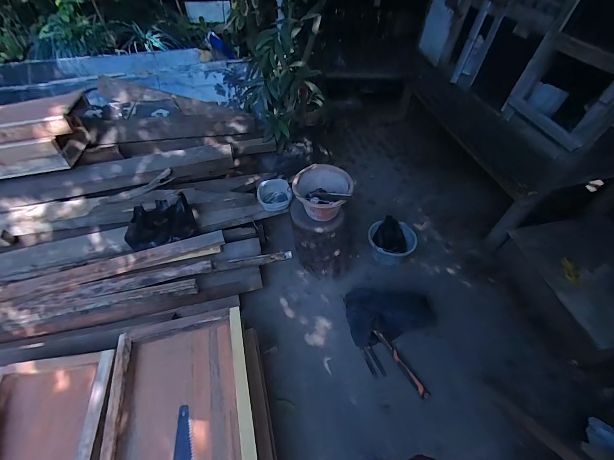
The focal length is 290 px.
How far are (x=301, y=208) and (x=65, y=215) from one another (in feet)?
3.62

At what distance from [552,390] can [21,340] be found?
2.22m

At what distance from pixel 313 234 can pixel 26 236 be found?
139.5 centimetres

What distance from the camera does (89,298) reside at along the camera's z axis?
1.25 meters

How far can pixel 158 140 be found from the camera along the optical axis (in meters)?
1.62

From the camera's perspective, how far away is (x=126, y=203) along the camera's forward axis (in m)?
1.45

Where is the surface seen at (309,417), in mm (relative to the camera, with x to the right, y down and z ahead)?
(8, 744, 1163)

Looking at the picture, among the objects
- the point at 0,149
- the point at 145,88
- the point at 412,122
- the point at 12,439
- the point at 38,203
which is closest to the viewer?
the point at 12,439

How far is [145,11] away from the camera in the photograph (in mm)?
1973

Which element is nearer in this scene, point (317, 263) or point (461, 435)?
point (461, 435)

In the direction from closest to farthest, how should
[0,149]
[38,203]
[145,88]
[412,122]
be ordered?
[0,149]
[38,203]
[145,88]
[412,122]

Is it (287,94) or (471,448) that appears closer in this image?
(471,448)

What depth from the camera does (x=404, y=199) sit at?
190.7cm

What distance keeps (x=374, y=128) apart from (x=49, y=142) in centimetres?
208.1

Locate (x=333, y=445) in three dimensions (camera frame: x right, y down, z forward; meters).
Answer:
(0.101, 0.818, 1.111)

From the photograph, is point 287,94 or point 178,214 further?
point 287,94

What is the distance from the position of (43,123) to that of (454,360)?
2100 mm

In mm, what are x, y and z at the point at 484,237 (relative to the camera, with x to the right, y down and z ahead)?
(966, 43, 1596)

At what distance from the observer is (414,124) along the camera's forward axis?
2.14 metres

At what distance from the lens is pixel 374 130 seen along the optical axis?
2.38 meters

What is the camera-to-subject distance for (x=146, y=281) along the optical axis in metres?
1.29

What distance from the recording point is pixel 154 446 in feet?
2.72

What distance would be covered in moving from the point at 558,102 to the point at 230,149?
1488mm
